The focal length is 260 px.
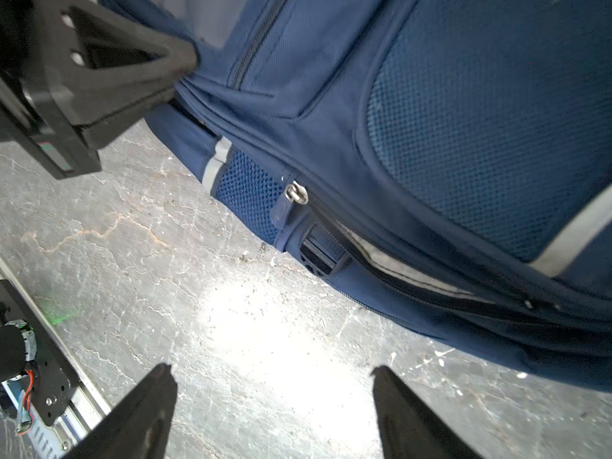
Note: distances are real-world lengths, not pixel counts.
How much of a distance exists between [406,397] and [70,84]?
0.169 meters

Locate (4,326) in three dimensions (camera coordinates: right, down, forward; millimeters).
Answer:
(-377, 113, 281)

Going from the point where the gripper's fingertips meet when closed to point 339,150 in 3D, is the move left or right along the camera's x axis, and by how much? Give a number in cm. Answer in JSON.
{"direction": "right", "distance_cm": 2.6}

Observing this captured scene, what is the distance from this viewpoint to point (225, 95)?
142mm

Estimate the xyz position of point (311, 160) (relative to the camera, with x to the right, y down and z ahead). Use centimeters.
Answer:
(0.2, -3.4, 13.6)

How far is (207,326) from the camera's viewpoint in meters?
0.249

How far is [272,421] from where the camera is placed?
22.9 centimetres

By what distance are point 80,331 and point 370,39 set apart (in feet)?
1.326

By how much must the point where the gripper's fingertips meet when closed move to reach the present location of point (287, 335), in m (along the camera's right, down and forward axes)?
(-0.008, 0.038, 0.135)

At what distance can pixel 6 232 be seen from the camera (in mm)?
334

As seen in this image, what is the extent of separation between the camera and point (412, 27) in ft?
0.383

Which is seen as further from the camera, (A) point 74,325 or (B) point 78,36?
(A) point 74,325

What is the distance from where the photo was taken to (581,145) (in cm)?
10.8

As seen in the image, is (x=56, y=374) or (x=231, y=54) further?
(x=56, y=374)

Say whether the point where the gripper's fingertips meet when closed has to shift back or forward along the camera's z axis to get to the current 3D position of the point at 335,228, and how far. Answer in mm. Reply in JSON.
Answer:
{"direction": "forward", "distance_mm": 45}

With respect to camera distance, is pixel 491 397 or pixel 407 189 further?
pixel 491 397

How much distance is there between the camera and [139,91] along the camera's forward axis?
0.410 ft

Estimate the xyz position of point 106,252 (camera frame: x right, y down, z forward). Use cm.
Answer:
(-24.1, 2.6, 28.5)

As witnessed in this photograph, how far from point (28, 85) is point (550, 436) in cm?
34.1

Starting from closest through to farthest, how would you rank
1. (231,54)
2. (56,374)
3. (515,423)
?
1. (231,54)
2. (515,423)
3. (56,374)

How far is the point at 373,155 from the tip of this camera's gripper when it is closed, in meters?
0.096

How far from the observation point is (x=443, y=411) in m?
0.201

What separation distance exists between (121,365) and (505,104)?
383mm

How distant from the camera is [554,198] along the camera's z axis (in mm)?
110

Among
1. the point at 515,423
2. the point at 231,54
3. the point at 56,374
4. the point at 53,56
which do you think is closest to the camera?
the point at 53,56

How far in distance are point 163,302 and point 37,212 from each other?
248 mm

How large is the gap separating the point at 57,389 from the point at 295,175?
0.389m
